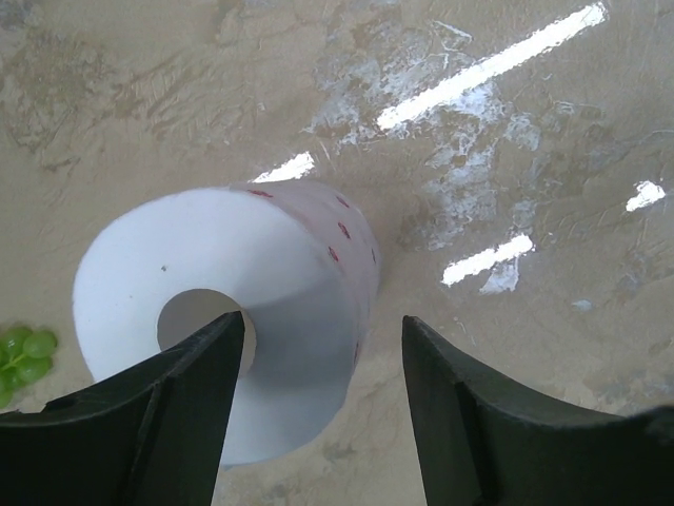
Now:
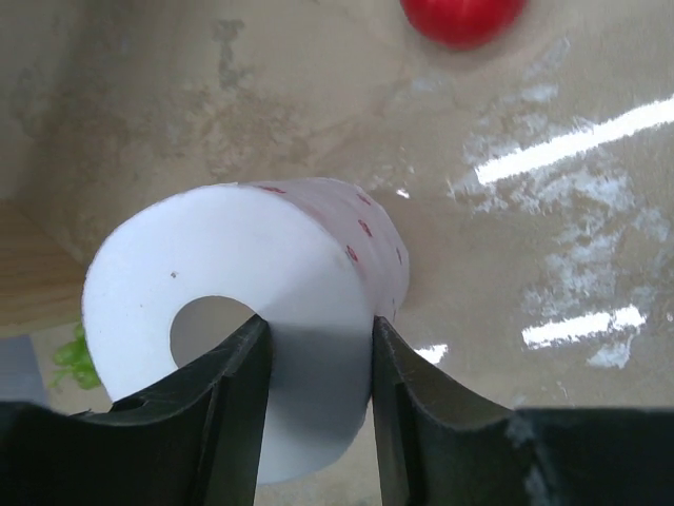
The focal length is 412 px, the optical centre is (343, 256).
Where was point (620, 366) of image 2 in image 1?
[511, 288]
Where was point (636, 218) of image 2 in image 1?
[507, 128]
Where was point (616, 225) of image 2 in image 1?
[488, 138]
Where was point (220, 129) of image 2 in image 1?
[15, 84]
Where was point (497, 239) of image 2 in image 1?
[369, 174]
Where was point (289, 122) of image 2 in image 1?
[103, 66]
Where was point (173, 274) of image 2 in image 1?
moved
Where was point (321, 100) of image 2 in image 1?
[138, 32]
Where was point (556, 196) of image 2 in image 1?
[423, 115]
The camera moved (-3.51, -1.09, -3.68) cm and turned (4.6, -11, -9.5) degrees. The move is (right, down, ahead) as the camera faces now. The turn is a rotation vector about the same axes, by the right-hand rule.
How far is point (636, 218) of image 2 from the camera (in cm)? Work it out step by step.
In image 1: (507, 128)
Lens distortion: small
With the camera's turn undone = (507, 128) rotated by (-4.6, 11, 9.5) degrees = (621, 190)
Disparity in y = 190 - 218 = -28 px
Pixels from centre = 190 - 256 = -66 px
Depth = (focal length * move down - pixels from centre * move ahead) / disparity = (412 * (-1.09) - (-66) * (-3.68)) / (-28) = (-449.08 - 242.88) / (-28) = -691.96 / (-28) = 24.7 cm
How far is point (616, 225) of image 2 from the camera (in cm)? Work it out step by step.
In image 1: (488, 138)
Lens distortion: small
With the camera's turn undone = (488, 138) rotated by (-4.6, 11, 9.5) degrees = (597, 198)
Disparity in y = 198 - 225 = -27 px
Pixels from centre = 198 - 256 = -58 px
Depth = (focal length * move down - pixels from centre * move ahead) / disparity = (412 * (-1.09) - (-58) * (-3.68)) / (-27) = (-449.08 - 213.44) / (-27) = -662.52 / (-27) = 24.5 cm
